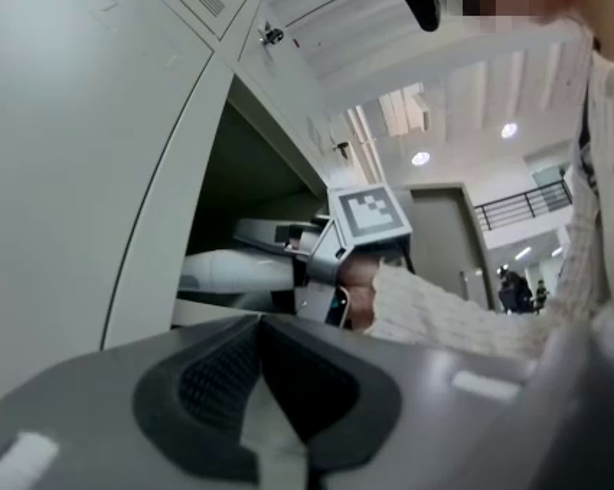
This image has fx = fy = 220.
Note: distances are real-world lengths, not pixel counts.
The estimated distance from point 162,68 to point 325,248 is 7.5 in.
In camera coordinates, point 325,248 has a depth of 7.9 in.
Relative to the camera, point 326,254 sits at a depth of 7.9 in.
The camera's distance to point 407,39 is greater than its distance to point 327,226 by 34.0 in.
